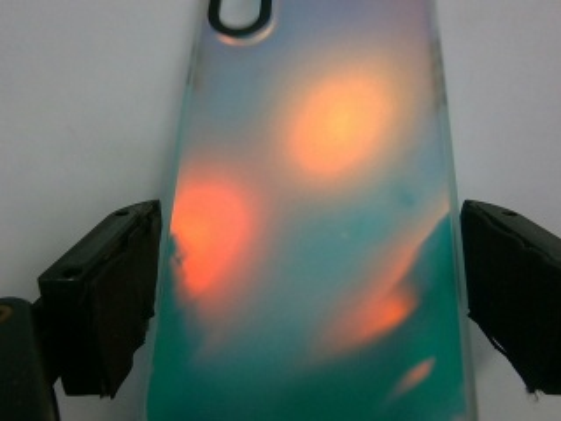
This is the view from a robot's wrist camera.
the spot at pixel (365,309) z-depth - 9 centimeters
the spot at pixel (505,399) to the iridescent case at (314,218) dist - 6 centimeters
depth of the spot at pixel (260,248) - 9 centimeters
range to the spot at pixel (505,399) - 9 centimeters
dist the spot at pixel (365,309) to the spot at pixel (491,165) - 7 centimeters
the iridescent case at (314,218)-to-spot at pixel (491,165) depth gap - 3 centimeters
